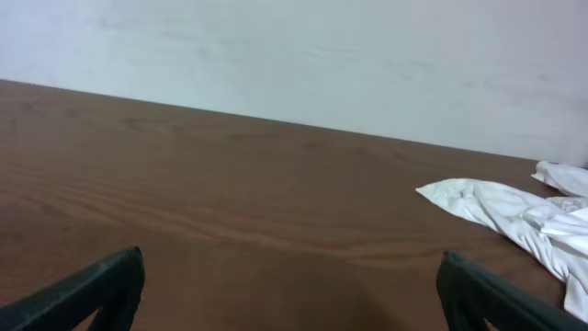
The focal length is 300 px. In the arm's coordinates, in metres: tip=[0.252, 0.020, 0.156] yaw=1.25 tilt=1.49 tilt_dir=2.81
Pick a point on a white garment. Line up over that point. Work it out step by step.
White garment: pixel (548, 230)
Where the gripper would land: below the image
Error right in the image ≈ 0.327 m
Error up in the image ≈ 0.213 m
Image right, in the arm's axes = (cos(yaw), sin(yaw)) = (cos(1.25), sin(1.25)) = (0.315, 0.949)
Image up, in the arm's axes = (-sin(yaw), cos(yaw)) = (-0.949, 0.315)
Move = error right × image right + error up × image up = 0.327 × (0.315, 0.949) + 0.213 × (-0.949, 0.315) = (-0.099, 0.377) m
Target = tip + move = (0.252, 0.020) + (-0.099, 0.377) = (0.153, 0.397) m
Distance to move = √((-0.099)² + 0.377²) = 0.390 m
Lined up already (within 0.02 m)? 0.390 ≥ 0.02, so no
